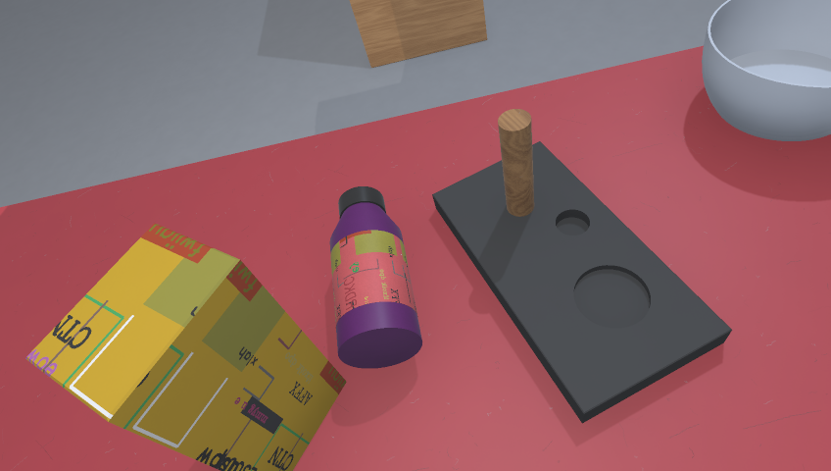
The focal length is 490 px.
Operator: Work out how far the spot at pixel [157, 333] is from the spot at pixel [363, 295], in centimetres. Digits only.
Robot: 10.6
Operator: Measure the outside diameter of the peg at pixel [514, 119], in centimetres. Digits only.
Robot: 1.7
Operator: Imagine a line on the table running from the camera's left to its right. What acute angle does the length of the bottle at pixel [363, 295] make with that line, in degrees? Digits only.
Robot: 80
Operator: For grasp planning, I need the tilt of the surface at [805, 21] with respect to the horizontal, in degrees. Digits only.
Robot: 77
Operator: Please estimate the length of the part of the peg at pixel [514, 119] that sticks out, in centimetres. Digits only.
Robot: 6.8
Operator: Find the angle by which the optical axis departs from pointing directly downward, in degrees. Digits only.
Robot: 39
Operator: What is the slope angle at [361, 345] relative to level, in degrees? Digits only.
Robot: 90
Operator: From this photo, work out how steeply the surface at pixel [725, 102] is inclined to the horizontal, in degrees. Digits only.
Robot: 74
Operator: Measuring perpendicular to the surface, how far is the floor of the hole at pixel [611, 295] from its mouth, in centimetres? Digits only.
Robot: 0.4
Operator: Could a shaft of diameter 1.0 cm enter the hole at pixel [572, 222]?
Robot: Yes.
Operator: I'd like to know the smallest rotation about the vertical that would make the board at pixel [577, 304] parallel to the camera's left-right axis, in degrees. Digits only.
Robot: 65
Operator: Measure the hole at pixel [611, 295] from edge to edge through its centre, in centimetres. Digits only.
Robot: 3.7
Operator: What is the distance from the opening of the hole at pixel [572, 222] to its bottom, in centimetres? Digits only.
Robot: 0.8
